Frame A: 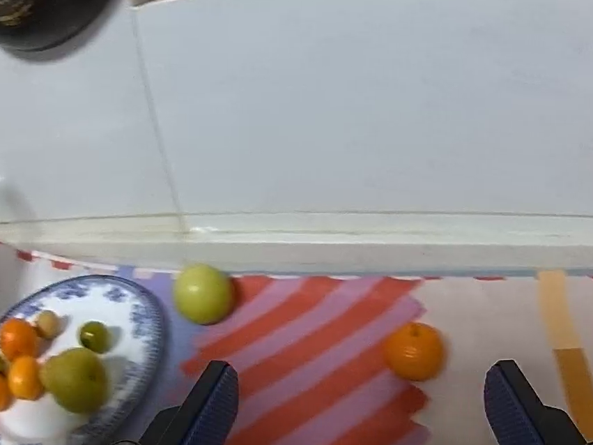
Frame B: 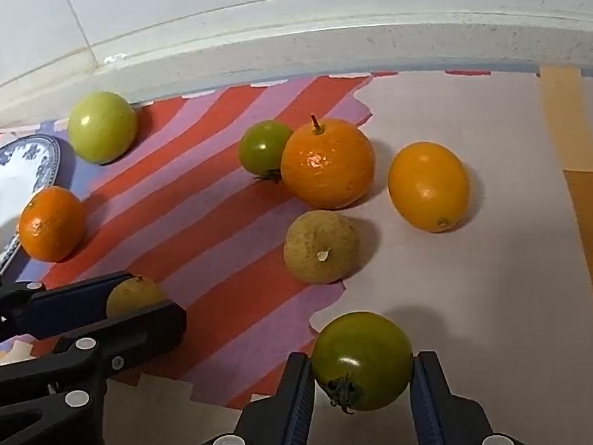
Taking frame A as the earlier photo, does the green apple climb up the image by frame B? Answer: Yes.
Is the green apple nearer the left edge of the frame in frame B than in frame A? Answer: Yes.
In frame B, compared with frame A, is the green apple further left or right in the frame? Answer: Left.
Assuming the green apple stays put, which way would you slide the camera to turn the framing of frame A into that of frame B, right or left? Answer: Right.
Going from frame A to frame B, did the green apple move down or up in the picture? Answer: Up.
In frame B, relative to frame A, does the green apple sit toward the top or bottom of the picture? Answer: Top.
